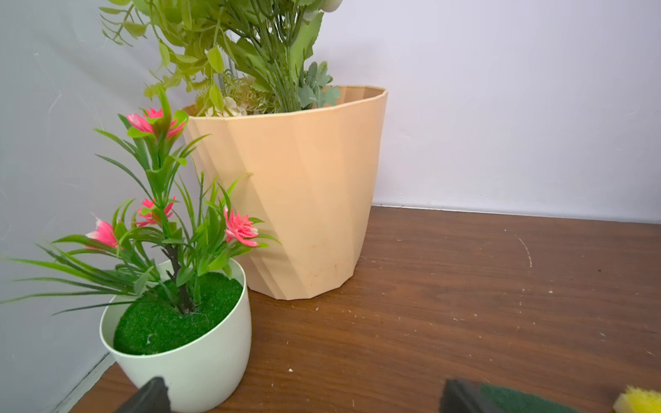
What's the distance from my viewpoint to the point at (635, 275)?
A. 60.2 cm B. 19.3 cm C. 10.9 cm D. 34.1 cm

D

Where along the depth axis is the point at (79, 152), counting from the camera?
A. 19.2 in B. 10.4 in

B

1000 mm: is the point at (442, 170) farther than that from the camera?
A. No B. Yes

A

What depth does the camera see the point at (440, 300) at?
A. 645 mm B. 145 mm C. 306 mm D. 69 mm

C

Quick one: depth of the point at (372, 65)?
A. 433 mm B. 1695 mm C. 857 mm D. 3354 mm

A

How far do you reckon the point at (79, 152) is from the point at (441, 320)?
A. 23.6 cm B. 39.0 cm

B

